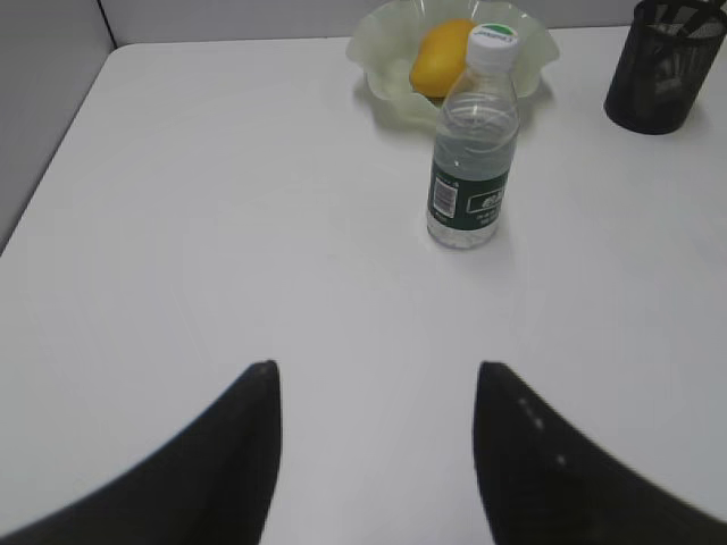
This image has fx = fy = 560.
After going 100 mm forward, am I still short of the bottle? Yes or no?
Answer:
Yes.
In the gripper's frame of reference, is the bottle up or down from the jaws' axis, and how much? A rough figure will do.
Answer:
22 mm up.
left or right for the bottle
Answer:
Right.
